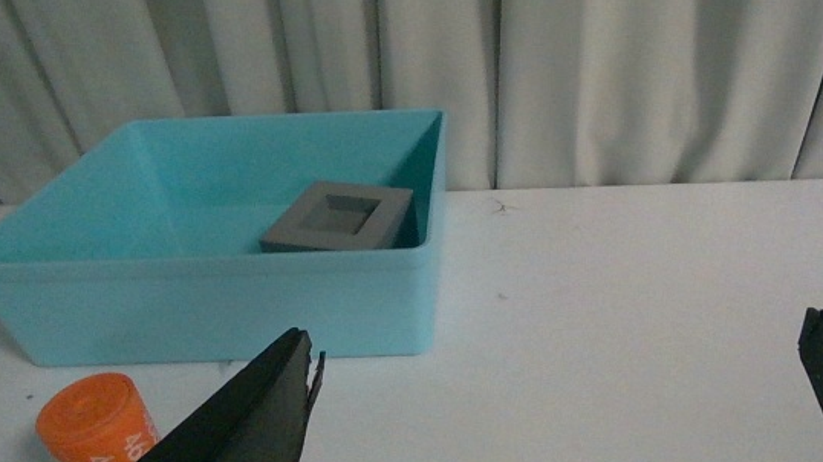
To have a horizontal scan of the image reach the orange cylinder at (95, 427) before the gray cube at (334, 216), should it begin at the left or right edge?
a: left
b: right
a
If a person has spotted the gray cube at (334, 216), is looking leftward in the picture the right advice for finding the orange cylinder at (95, 427)?
a: yes
b: no
a
If this were one lens of a stereo pair, which would show the smaller disparity between left and right images: the gray cube at (334, 216) or the orange cylinder at (95, 427)?
a: the gray cube
b: the orange cylinder
a
Applying a synthetic depth-of-field filter focused right near the lens, which would lose less detail, the gray cube at (334, 216) or the orange cylinder at (95, 427)?
a: the orange cylinder
b: the gray cube
a
